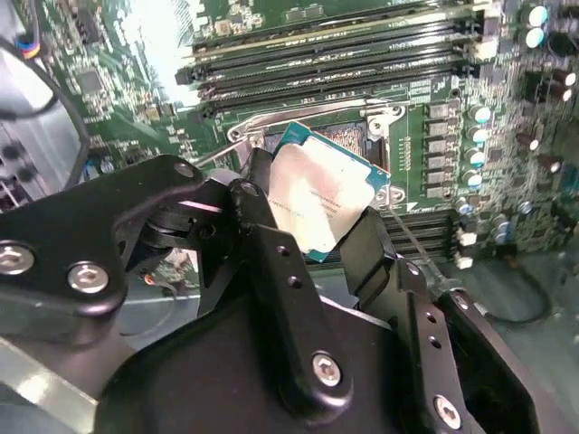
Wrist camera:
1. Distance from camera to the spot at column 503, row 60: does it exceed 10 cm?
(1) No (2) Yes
2
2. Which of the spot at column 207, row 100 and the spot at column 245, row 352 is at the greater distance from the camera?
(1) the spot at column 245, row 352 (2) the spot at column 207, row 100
2
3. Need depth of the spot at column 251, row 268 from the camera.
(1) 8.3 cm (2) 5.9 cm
1
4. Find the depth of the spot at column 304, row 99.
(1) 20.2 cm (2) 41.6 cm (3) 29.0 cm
1
